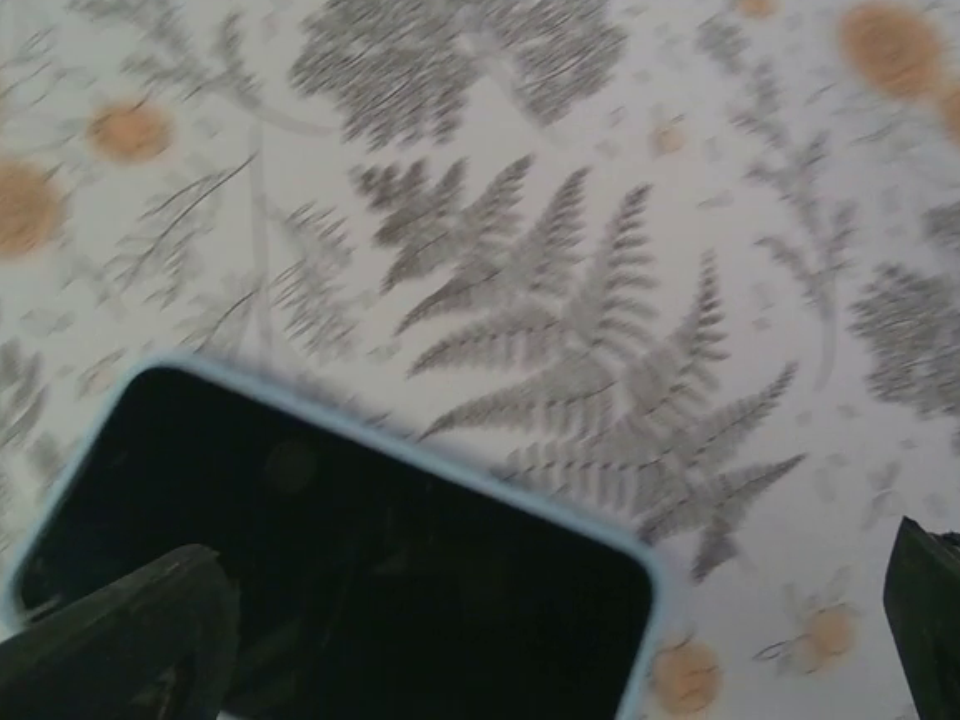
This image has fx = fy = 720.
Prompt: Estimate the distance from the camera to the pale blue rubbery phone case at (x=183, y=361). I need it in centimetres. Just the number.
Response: 19.3

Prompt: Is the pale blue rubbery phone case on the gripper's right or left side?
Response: left

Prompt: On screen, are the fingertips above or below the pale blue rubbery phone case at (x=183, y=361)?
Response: below

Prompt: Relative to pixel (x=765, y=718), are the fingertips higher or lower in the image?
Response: higher

